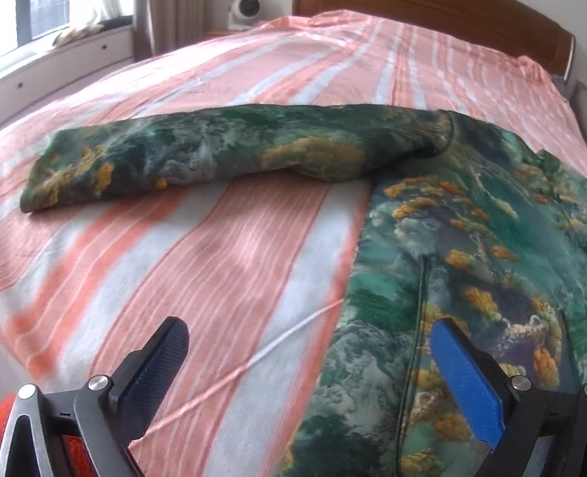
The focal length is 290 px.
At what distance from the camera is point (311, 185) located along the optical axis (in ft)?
0.815

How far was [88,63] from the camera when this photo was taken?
3.459 feet

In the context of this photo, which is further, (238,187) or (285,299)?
(238,187)

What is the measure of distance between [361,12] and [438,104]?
1.261 metres

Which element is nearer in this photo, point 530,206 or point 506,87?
point 530,206

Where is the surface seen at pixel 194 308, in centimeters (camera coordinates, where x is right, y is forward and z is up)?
(-5.8, 16.0, -4.1)

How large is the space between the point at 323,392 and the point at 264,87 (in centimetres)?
41.7

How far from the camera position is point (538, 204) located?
24.7cm

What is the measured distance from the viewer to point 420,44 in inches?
39.79

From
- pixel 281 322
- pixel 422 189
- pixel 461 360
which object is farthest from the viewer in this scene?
pixel 422 189

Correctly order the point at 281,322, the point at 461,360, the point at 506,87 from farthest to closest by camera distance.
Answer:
the point at 506,87
the point at 281,322
the point at 461,360

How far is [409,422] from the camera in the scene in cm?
10.3

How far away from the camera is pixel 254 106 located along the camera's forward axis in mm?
294

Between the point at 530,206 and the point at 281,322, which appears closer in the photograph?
the point at 281,322

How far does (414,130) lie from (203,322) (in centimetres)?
25.3

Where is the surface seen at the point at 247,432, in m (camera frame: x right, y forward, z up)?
(-0.023, 0.117, -0.093)

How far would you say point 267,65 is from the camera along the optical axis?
19.41 inches

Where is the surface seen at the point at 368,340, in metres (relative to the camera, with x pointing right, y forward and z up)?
(0.036, 0.132, -0.049)

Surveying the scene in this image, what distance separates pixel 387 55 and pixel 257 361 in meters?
0.992

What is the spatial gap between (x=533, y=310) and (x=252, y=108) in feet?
1.035

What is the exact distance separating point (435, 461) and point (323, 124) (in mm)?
278

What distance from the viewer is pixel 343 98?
417 mm

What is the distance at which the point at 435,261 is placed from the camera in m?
0.169
